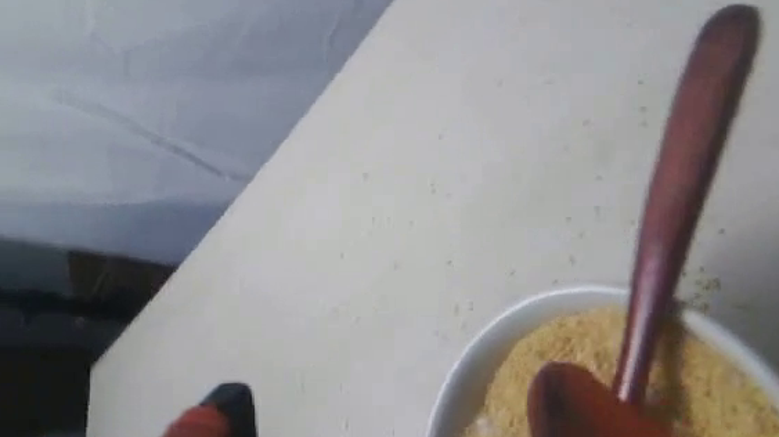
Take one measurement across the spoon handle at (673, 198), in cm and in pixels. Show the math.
True size: about 1.2 cm
Edges: (648, 190), (702, 208)
Apparent size = sqrt((702 - 648)^2 + (208 - 190)^2) = 57 px
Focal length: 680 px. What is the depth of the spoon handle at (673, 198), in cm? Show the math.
Depth = focal length * true size / apparent size = 680 * 1.2 / 57 = 14.3 cm
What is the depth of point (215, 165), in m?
0.675
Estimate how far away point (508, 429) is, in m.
0.200
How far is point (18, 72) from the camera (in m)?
0.553
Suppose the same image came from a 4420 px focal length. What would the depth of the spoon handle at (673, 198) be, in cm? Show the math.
Depth = focal length * true size / apparent size = 4420 * 1.2 / 57 = 93.1 cm
